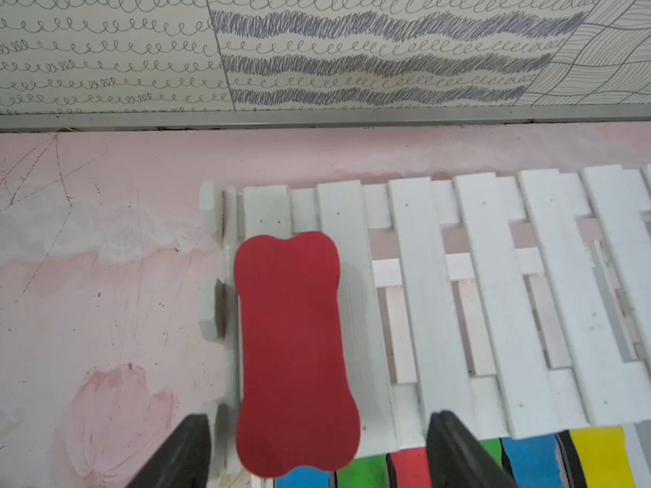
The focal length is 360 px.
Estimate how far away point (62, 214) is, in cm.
43.8
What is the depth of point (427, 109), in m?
0.526
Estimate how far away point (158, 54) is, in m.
0.418
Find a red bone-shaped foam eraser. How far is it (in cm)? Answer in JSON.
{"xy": [289, 340], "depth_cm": 11.7}
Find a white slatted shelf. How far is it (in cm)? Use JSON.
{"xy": [556, 277], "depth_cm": 14.9}
